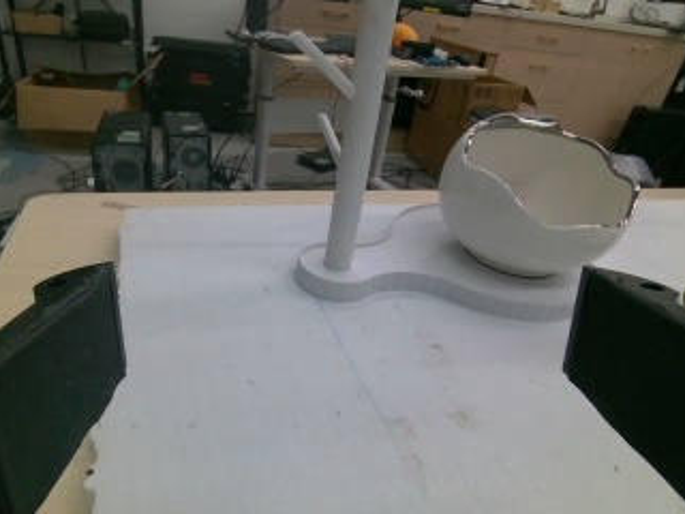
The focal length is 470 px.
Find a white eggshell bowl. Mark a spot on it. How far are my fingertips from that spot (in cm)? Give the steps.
Where the fingertips would meet: at (337, 287), depth ≈ 11.4 cm
White eggshell bowl: at (538, 200), depth ≈ 39.7 cm
Ahead = object depth − fingertip depth = 39.7 − 11.4 = 28.3 cm
Right of the fingertips ≈ 19.6 cm
Down from the fingertips ≈ -5.6 cm
Straight-line distance = √(ahead² + right² + down²) = √(28.3² + 19.6² + (-5.6)²) = 34.9 cm
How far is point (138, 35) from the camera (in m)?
2.622
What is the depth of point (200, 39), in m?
2.695
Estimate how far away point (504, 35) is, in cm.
238.9
